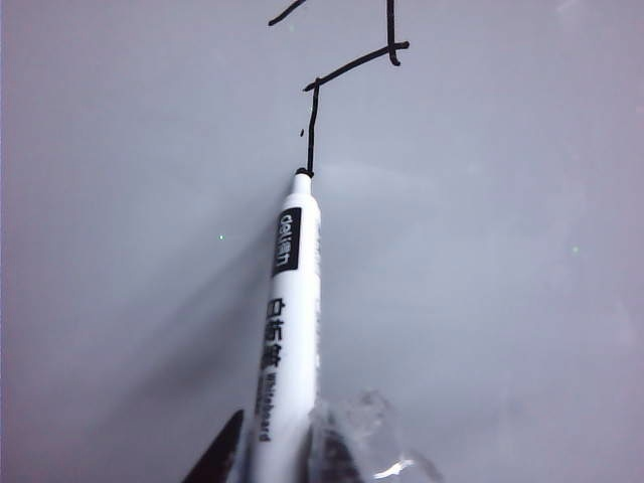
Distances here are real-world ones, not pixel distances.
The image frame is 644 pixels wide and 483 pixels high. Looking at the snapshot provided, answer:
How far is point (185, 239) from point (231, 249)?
0.022 metres

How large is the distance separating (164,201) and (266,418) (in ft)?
0.416

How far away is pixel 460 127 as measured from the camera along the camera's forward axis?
0.153 metres

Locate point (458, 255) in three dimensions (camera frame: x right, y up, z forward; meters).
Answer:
(0.048, -0.006, 0.169)

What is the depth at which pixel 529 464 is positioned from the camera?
0.626ft

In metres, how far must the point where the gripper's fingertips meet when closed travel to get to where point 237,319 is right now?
0.122

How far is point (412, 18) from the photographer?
0.146 m

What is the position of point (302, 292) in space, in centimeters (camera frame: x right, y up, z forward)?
(-0.7, -1.4, 12.7)

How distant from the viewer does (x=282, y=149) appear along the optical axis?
0.580ft

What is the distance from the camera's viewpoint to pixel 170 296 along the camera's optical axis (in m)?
0.215

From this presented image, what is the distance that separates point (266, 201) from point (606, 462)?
0.565ft

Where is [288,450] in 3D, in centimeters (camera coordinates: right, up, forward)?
(-0.7, -4.0, 8.7)

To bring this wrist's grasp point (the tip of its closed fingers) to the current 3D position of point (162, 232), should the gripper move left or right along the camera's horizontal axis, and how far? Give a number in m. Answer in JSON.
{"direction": "left", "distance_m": 0.065}

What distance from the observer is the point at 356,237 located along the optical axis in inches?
6.99

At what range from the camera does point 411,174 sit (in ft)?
0.537

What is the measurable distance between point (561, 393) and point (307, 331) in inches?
4.62

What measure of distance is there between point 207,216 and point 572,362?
0.156 metres

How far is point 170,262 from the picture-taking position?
0.209 meters

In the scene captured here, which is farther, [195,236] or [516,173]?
[195,236]

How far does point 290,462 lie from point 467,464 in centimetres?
14.4

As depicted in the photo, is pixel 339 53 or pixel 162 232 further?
pixel 162 232

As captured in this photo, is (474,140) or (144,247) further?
(144,247)

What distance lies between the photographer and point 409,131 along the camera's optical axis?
159mm

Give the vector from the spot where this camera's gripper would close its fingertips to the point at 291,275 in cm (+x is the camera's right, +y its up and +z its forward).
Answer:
(-0.1, 2.7, 3.4)
